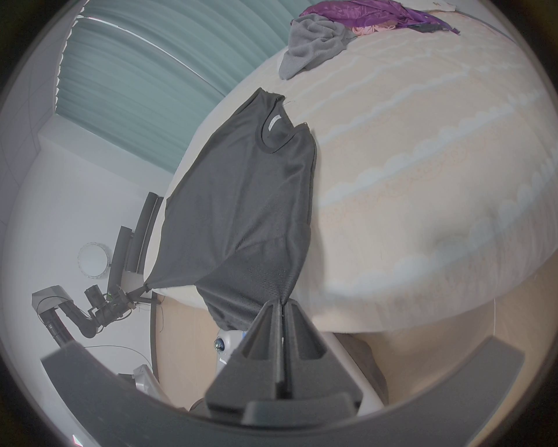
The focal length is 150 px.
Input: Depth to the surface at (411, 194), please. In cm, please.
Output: 8.5 cm
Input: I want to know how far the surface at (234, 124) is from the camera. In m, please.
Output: 0.350 m
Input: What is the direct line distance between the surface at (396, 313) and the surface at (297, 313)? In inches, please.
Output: 2.8 in
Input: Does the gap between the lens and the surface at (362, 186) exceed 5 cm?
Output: Yes
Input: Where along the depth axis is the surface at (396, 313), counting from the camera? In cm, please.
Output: 7.6 cm
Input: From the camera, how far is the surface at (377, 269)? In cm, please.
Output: 8.8 cm
